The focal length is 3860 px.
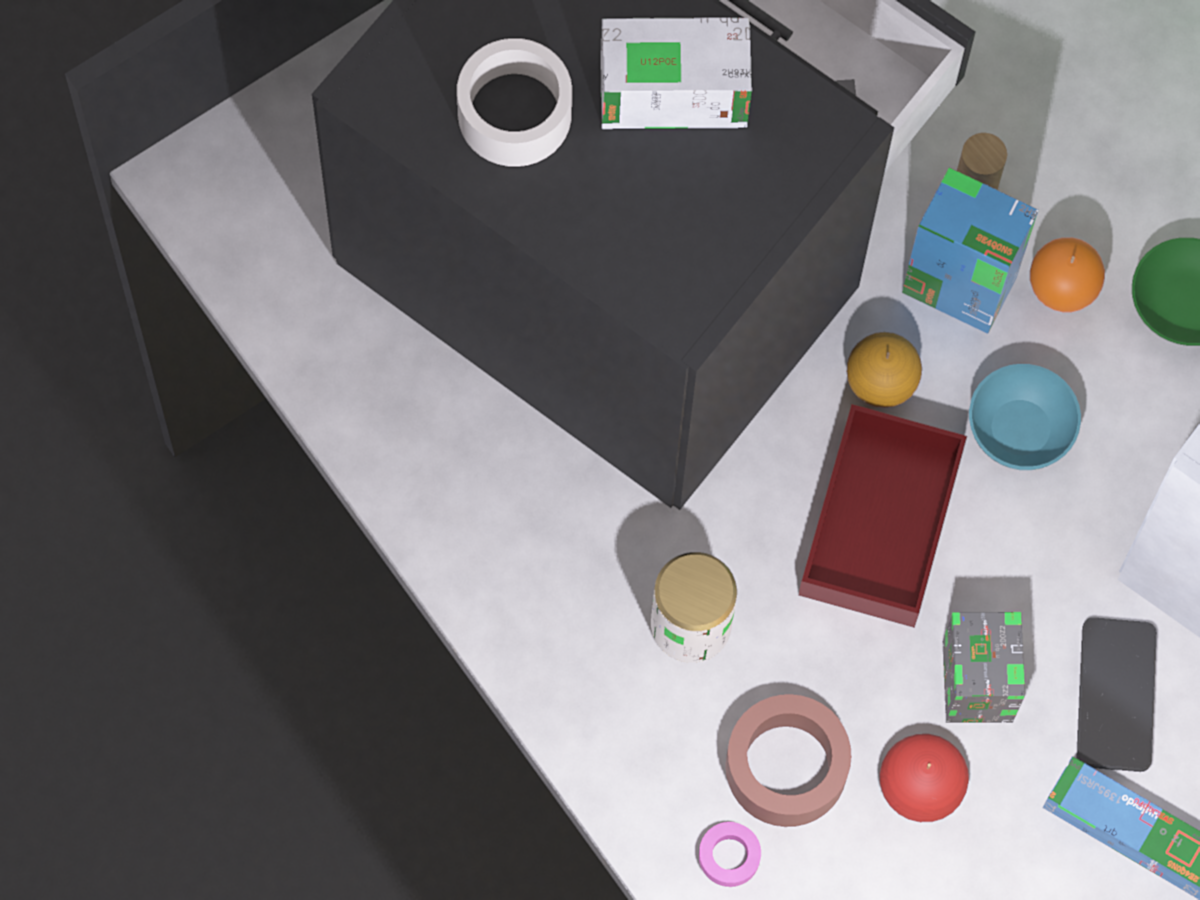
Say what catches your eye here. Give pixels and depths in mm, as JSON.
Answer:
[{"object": "can", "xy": [693, 607], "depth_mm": 3426}, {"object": "phone", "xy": [1116, 694], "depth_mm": 3513}]

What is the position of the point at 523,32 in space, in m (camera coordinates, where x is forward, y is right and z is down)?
(3.319, -0.066, -0.359)

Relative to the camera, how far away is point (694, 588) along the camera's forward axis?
343.2cm

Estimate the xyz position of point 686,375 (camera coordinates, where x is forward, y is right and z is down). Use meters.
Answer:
(3.237, 0.073, -0.063)

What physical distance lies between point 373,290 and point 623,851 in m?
0.588

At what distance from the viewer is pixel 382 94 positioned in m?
3.297

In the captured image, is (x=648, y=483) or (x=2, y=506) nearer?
(x=648, y=483)

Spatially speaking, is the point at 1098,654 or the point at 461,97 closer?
the point at 461,97

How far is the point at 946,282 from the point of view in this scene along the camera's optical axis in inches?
140.63

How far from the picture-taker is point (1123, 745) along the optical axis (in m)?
3.497

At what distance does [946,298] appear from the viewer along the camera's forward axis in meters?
3.606

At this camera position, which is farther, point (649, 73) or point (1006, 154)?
point (1006, 154)

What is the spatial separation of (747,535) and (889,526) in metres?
0.132

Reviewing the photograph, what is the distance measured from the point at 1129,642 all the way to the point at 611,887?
0.946 m

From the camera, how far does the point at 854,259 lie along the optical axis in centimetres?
353.2

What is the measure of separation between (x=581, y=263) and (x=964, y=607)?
55.0 cm

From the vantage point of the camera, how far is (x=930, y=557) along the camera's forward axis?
3.514m

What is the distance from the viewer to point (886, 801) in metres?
3.451
